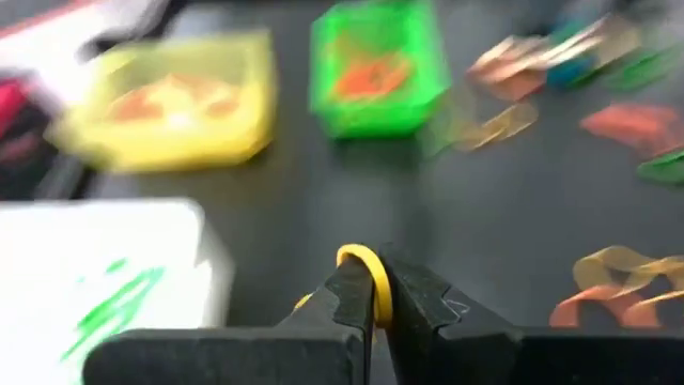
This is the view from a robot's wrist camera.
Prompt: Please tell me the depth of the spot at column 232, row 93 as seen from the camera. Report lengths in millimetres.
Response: About 412 millimetres.

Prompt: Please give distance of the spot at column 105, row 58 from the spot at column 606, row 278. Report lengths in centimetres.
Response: Estimated: 53.7 centimetres.

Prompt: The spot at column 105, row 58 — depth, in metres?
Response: The spot at column 105, row 58 sits about 0.385 metres away.

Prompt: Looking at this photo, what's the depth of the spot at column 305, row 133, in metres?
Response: Estimated at 0.381 metres.

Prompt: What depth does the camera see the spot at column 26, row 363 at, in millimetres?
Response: Close to 264 millimetres.

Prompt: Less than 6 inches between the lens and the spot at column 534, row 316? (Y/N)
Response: N

